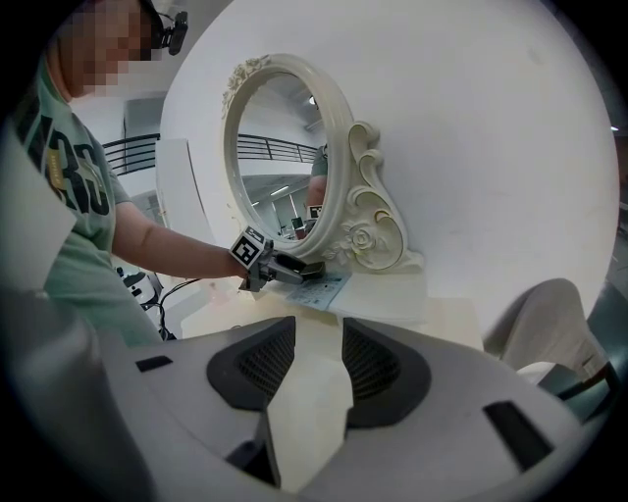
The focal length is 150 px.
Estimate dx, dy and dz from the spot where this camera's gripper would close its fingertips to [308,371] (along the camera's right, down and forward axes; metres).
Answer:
(-0.008, 0.192, 0.135)

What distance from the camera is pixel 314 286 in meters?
0.370

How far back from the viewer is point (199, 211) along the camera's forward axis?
0.939 meters

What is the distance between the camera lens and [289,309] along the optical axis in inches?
18.08

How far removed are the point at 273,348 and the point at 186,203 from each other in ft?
4.196

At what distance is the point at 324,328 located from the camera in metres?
0.344

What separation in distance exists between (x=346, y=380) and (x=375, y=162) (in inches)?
15.90

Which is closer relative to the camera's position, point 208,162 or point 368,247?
point 368,247

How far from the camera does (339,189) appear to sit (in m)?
0.306

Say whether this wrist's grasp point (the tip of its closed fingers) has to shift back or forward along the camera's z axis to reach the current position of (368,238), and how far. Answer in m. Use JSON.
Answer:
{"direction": "forward", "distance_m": 0.199}

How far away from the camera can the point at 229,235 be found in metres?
0.777

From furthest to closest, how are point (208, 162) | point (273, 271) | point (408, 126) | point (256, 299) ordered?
point (208, 162), point (256, 299), point (273, 271), point (408, 126)

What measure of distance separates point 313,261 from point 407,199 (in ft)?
0.989

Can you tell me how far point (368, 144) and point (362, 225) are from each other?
0.164 meters

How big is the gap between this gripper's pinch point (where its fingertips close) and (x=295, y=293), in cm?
27.6

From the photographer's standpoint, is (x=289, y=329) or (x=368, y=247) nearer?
(x=289, y=329)

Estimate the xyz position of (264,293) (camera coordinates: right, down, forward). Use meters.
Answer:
(-0.222, 0.198, 0.598)

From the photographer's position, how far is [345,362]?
0.086 metres

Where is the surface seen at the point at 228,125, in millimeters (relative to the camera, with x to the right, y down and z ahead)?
(-348, -485, 431)

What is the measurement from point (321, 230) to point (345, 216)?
2.91 inches

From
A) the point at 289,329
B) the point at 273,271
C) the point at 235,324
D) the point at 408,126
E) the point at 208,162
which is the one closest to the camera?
the point at 289,329

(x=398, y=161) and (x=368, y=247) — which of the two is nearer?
(x=398, y=161)

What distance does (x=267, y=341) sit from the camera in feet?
0.229

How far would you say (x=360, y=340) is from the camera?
75 mm

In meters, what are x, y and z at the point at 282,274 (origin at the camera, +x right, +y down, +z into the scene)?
(-0.086, 0.067, 0.364)

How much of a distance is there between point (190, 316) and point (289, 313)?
1.824 feet

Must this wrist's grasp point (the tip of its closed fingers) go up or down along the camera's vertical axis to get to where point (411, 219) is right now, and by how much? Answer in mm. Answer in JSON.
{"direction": "up", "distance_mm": 108}
